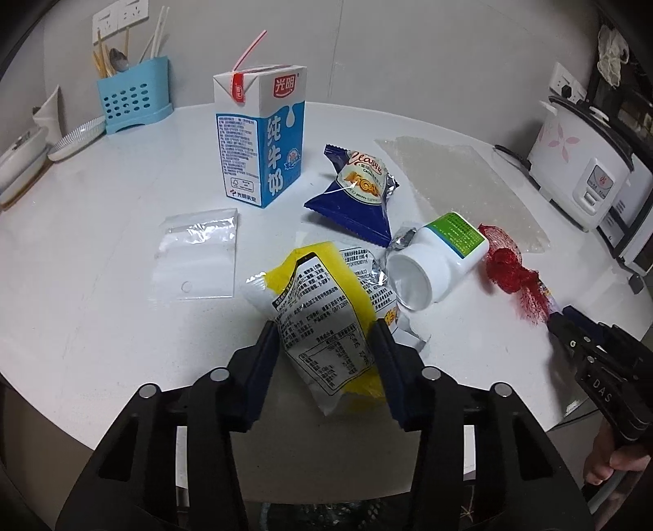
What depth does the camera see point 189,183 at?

roughly 21.2 cm

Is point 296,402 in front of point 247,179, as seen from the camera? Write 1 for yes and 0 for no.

1

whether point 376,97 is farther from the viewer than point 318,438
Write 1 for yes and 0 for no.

1

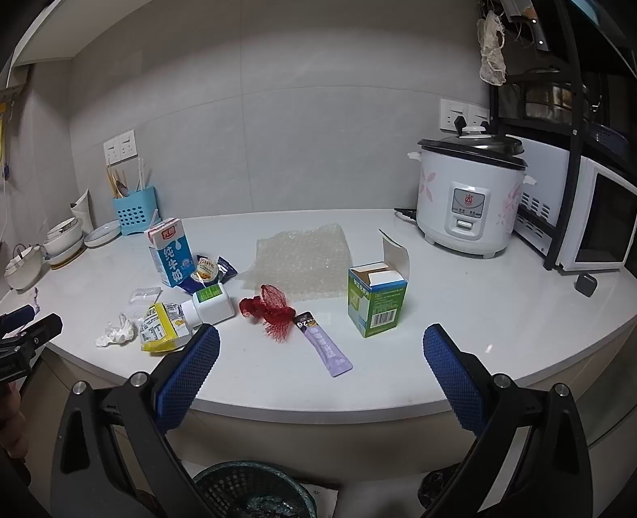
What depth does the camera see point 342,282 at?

roughly 39.1 cm

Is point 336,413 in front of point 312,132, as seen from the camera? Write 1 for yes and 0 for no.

1

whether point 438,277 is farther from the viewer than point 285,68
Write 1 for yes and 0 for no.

0

